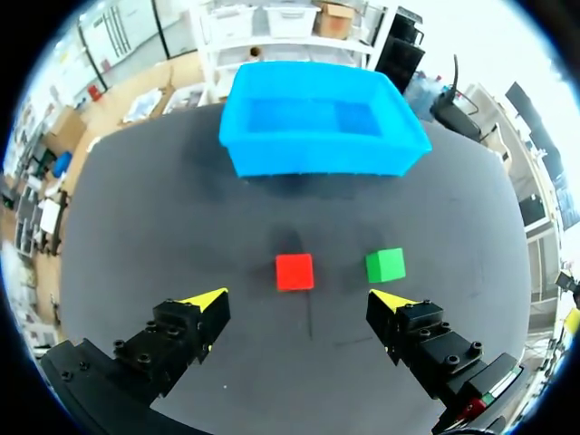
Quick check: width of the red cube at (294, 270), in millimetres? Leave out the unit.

32

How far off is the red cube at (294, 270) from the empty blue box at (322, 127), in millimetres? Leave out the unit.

203

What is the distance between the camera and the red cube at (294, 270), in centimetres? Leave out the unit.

15.9

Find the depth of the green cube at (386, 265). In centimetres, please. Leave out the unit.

16.7

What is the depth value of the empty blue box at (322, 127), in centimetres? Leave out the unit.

25.0

